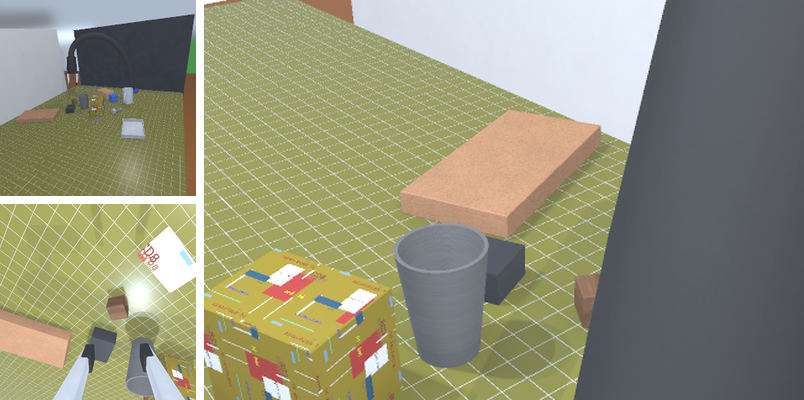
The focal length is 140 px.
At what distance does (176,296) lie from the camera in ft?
0.704

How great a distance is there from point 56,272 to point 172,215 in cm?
19.3

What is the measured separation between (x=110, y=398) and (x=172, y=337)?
344mm

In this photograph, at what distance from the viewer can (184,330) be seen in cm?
24.8

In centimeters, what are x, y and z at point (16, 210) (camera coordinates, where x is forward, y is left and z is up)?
(20.4, 11.2, 12.8)

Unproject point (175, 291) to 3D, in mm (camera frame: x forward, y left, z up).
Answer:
(211, -128, 17)

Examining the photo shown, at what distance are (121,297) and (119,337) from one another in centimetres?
10.6

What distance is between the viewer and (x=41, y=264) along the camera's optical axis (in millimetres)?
242

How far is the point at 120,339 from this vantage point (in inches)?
11.86

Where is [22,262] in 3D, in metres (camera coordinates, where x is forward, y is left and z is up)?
(0.249, 0.126, 0.068)

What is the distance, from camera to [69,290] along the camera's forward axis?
25.8 centimetres

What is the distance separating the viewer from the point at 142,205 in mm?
162

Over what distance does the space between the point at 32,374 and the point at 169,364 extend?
0.425m

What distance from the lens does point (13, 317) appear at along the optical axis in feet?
1.050

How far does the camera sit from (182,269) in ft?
0.618

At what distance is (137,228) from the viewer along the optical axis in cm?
17.7
